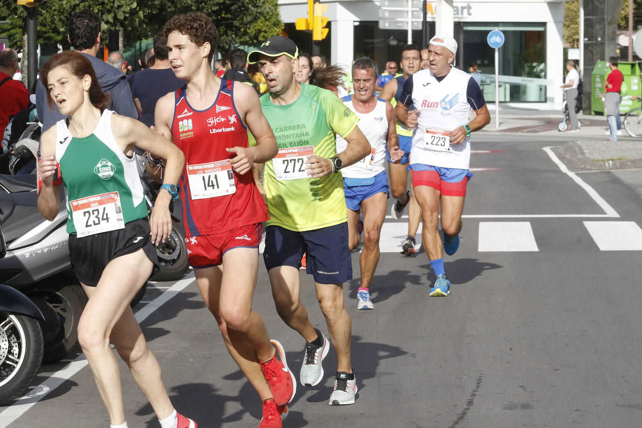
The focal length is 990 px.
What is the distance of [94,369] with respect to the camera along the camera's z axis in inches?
171

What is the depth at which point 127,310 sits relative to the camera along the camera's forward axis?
4.65 meters

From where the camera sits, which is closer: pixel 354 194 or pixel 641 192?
pixel 354 194

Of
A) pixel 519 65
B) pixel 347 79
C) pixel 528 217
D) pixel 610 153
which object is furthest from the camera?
pixel 519 65

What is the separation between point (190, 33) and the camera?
16.0 feet

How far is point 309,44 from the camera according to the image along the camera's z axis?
4800 centimetres

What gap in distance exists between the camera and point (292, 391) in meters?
5.04

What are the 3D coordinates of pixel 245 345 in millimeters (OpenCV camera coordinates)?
(-376, 657, 4918)

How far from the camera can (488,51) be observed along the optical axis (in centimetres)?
4544

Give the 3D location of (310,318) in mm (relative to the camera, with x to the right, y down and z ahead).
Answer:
(-81, 802, 7590)

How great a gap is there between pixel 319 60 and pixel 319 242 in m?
8.54

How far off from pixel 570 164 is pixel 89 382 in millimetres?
15539

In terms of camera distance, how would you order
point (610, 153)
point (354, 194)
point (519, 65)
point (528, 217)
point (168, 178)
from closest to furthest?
1. point (168, 178)
2. point (354, 194)
3. point (528, 217)
4. point (610, 153)
5. point (519, 65)

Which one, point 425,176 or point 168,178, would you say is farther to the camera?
point 425,176

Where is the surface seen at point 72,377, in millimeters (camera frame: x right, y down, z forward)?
(-1529, 1005, 6082)

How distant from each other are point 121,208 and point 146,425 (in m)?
1.24

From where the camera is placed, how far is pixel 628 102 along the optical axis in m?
32.8

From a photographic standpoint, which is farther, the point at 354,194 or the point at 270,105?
the point at 354,194

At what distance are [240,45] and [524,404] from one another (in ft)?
136

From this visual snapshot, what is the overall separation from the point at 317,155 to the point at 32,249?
73.6 inches

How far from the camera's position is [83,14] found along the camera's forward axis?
22.5 feet

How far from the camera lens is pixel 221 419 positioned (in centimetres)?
519

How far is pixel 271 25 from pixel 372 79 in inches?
1570
